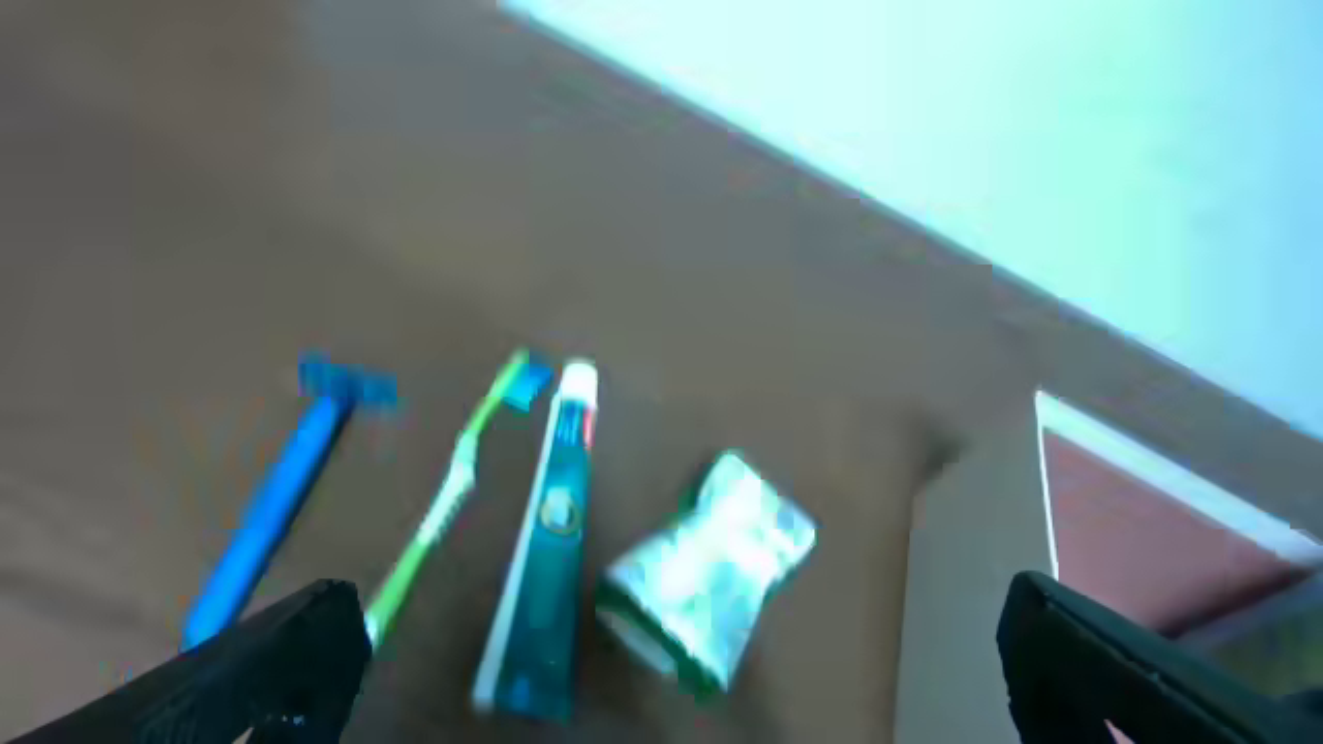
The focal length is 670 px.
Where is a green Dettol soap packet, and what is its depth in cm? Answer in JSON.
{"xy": [687, 587], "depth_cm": 23.9}
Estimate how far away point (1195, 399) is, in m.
0.565
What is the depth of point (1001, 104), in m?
0.523
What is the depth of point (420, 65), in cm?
46.6
